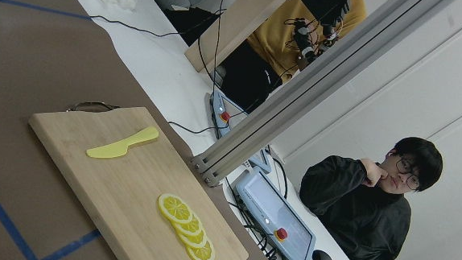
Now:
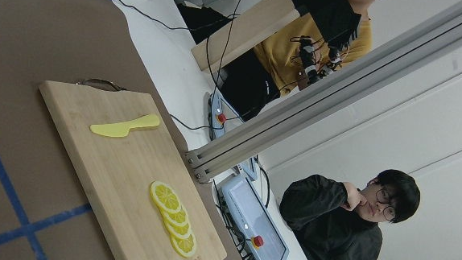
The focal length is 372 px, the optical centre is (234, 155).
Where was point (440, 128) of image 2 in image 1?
[453, 86]
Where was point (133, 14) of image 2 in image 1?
[119, 28]
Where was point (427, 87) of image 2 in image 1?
[433, 46]
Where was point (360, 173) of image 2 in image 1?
[377, 147]
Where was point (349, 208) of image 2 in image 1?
[371, 184]
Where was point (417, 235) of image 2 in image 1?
[447, 199]
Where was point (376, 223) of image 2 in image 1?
[401, 194]
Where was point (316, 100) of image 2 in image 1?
[312, 83]
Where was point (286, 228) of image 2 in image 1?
[310, 214]
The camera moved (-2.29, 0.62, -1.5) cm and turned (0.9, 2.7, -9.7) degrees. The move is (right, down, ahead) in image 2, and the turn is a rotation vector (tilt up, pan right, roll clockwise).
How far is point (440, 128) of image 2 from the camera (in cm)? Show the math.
In image 1: (453, 86)
Lens distortion: small
Without the rotation = (453, 86) rotated by (-0.9, -2.7, 9.7) degrees = (437, 129)
Parallax in x = 437 - 440 = -3 px, too small to triangulate
Estimated depth ≈ 230.6 cm
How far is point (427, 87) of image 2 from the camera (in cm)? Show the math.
In image 1: (433, 46)
Lens distortion: small
Without the rotation = (433, 46) rotated by (-0.9, -2.7, 9.7) degrees = (425, 87)
Parallax in x = 425 - 427 = -2 px, too small to triangulate
Estimated depth ≈ 229.8 cm
